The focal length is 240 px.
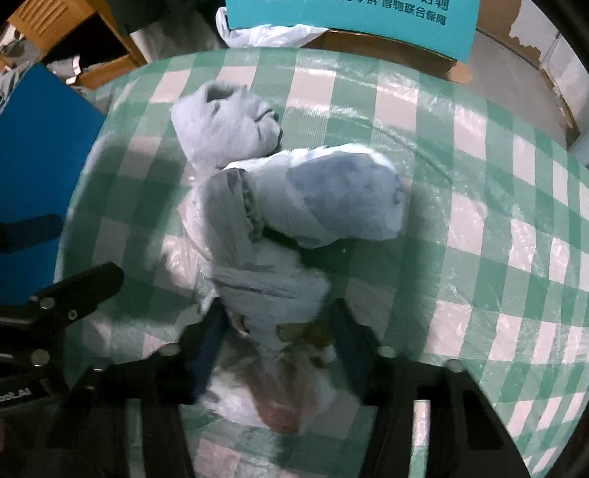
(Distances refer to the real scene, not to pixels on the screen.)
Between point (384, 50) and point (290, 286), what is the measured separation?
0.359m

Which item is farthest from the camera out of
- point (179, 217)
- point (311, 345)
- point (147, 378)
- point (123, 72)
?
point (123, 72)

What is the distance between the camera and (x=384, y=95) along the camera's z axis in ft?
0.452

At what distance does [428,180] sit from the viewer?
0.135 metres

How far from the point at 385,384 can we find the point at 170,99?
0.740 feet

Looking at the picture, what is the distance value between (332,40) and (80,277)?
380 mm

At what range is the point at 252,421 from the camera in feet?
0.370

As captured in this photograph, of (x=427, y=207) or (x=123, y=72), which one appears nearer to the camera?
(x=427, y=207)

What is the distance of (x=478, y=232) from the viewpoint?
128 millimetres

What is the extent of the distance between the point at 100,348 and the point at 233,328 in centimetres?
12.6

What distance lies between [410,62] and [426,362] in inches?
15.30

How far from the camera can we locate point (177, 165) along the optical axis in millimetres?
149

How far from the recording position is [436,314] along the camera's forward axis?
0.126 meters

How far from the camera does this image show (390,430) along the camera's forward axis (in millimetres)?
44

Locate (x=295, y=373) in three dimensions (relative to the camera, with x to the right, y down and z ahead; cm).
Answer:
(0.1, 6.6, 10.7)

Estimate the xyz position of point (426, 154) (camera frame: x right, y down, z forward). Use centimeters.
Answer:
(8.7, -5.5, 13.5)

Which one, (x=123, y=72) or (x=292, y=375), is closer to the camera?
(x=292, y=375)

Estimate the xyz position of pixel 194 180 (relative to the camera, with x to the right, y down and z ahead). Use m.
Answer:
(-0.065, -0.039, 0.147)

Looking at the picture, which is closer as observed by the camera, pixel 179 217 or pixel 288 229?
pixel 288 229

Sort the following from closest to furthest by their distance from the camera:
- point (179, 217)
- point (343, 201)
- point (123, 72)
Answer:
point (343, 201)
point (179, 217)
point (123, 72)

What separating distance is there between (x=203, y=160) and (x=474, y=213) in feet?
0.562

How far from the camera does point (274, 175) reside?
0.102m

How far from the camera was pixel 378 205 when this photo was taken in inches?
3.74
